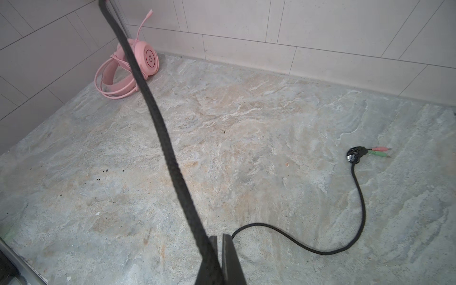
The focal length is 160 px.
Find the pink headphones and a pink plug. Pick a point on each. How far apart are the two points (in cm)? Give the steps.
Pink headphones: at (121, 89), depth ≈ 52.2 cm
Pink plug: at (380, 149), depth ≈ 36.5 cm
Gap across the image ≈ 71.3 cm
Depth gap = 52.2 − 36.5 = 15.7 cm
Total distance = √(gap across the image² + depth gap²) = √(71.3² + 15.7²) = 73.0 cm
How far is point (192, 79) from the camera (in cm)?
57.5
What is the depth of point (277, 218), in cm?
31.9
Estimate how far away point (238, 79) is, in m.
0.549
